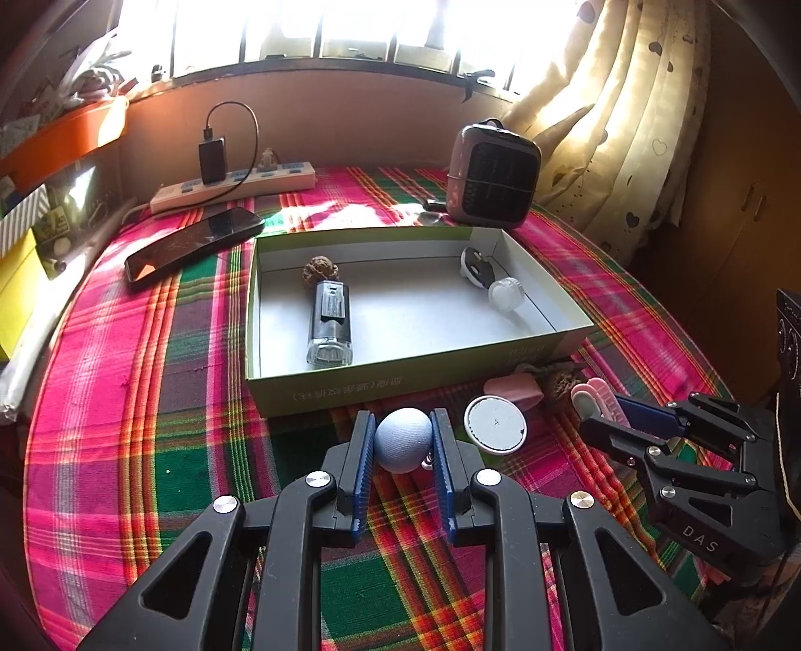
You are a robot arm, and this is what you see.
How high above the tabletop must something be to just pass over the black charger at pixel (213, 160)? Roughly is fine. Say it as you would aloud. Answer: Ten centimetres
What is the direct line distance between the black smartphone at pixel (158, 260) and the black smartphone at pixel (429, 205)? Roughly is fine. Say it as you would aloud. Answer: Thirty-four centimetres
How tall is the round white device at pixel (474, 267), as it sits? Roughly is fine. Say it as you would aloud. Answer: Three centimetres
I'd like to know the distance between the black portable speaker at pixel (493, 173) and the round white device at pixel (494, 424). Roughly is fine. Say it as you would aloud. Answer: Thirty-one centimetres
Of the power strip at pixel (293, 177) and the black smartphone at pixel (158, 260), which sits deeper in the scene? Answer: The power strip
